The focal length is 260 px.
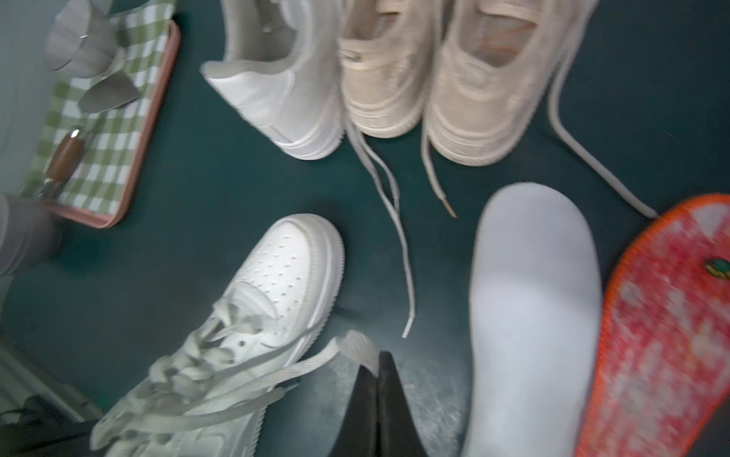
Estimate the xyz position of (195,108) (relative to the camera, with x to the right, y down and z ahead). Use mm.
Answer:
(-245, -154, 362)

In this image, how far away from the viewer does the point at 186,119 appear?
0.363 metres

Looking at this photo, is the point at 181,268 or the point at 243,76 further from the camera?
the point at 181,268

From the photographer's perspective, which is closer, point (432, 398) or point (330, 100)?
point (432, 398)

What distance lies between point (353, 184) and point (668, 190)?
24.7 centimetres

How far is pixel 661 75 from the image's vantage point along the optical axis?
0.200 meters

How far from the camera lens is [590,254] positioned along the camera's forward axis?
18.0cm

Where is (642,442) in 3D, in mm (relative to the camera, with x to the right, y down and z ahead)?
(170, 125, 158)

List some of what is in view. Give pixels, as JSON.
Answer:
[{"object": "lace", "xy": [310, 366]}]

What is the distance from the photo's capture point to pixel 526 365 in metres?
0.171

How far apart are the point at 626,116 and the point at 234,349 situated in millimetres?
348

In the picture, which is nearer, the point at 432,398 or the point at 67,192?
the point at 432,398

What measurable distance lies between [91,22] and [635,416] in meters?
0.705

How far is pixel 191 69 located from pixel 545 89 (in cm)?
45.9

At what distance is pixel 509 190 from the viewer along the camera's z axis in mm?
206

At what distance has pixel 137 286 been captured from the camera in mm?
335

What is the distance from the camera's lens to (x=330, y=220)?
266mm

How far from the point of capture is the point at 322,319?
0.224 m
